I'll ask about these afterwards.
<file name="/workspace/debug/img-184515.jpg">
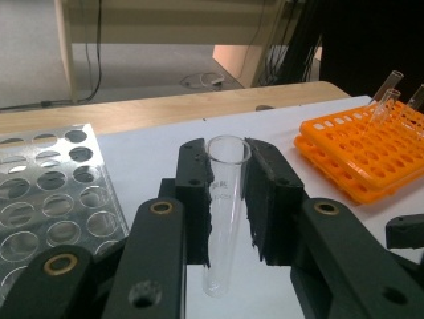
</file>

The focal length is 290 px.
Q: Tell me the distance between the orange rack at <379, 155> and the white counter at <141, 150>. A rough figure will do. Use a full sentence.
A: Between the orange rack at <379, 155> and the white counter at <141, 150>, the distance is 11 in.
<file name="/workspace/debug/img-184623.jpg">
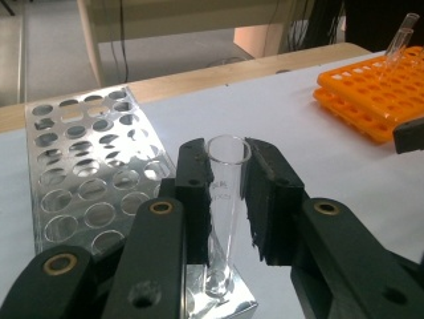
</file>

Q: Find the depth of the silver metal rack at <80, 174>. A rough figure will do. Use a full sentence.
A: The silver metal rack at <80, 174> sits 8 in from the camera.
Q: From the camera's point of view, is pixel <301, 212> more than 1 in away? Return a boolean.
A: True
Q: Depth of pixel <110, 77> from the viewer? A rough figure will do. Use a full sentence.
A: The depth of pixel <110, 77> is 66 in.
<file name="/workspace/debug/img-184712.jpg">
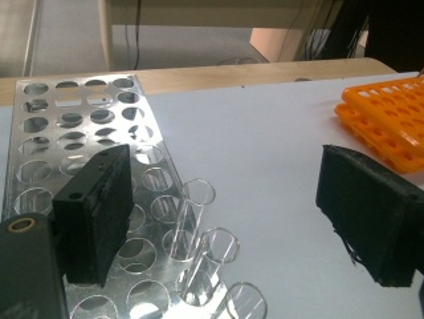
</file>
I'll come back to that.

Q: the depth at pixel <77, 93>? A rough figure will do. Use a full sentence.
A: Looking through the camera, pixel <77, 93> is about 9 in away.
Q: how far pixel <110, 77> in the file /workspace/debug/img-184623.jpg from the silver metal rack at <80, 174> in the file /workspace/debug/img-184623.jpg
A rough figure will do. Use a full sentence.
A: Measured in 3D, the distance from pixel <110, 77> in the file /workspace/debug/img-184623.jpg to the silver metal rack at <80, 174> in the file /workspace/debug/img-184623.jpg is 64 in.
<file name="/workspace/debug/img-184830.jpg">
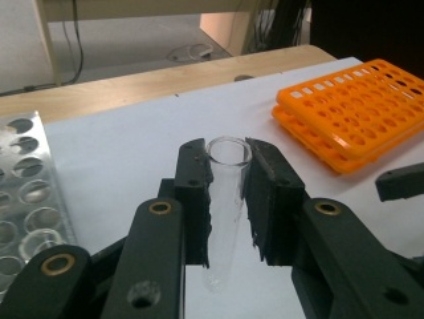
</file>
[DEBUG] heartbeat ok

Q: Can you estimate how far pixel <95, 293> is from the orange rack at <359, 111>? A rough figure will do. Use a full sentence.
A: The vector from the orange rack at <359, 111> to pixel <95, 293> has a length of 14 in.
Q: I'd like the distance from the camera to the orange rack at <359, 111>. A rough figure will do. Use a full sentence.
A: The orange rack at <359, 111> appears at a camera distance of 14 in.
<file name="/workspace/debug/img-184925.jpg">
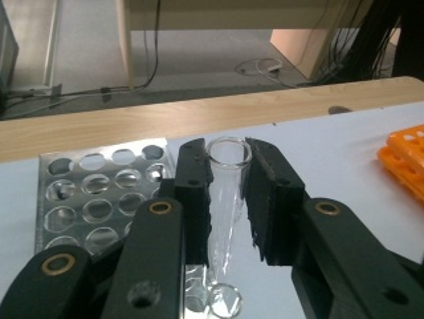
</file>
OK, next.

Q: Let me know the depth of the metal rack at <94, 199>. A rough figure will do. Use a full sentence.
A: Seen from the camera, the metal rack at <94, 199> lies at a depth of 8 in.
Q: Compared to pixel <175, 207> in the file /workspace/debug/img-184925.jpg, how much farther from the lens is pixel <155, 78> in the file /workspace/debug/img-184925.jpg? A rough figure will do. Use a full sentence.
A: The camera's distance to pixel <155, 78> in the file /workspace/debug/img-184925.jpg is greater than its distance to pixel <175, 207> in the file /workspace/debug/img-184925.jpg by 65 in.
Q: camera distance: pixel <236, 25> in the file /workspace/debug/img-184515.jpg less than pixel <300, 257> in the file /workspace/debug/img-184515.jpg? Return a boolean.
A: False
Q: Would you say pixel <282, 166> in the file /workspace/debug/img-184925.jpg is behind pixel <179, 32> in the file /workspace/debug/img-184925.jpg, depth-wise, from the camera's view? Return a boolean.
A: False
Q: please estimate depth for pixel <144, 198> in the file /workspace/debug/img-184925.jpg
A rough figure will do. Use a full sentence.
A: The camera sees pixel <144, 198> in the file /workspace/debug/img-184925.jpg at a depth of 8 in.
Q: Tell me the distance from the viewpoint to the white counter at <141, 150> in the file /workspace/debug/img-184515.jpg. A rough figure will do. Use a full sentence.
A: The camera is separated from the white counter at <141, 150> in the file /workspace/debug/img-184515.jpg by 14 in.
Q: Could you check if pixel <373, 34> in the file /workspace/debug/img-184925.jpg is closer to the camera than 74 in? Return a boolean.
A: True
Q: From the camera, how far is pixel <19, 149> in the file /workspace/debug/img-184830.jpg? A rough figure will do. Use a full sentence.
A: The estimated depth of pixel <19, 149> in the file /workspace/debug/img-184830.jpg from the camera is 8 in.
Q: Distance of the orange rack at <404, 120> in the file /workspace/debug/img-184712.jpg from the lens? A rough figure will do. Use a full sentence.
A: The camera is separated from the orange rack at <404, 120> in the file /workspace/debug/img-184712.jpg by 13 in.
